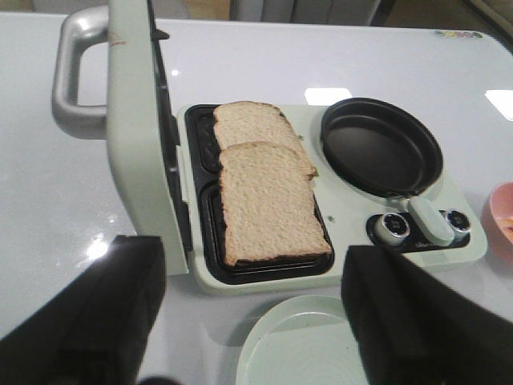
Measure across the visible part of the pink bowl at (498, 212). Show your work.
True size ≈ 8.9 cm
Edge pixels: (497, 186), (497, 254)
Size in pixels = 254 - 186 = 68 px
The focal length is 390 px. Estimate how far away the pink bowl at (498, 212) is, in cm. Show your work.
Depth = focal length × true size / size in pixels = 390 × 8.9 / 68 = 51.0 cm
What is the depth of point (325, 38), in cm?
80.6
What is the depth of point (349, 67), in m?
0.754
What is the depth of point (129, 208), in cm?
23.9
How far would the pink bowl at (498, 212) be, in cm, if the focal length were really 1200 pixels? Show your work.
Depth = focal length × true size / size in pixels = 1200 × 8.9 / 68 = 157.1 cm
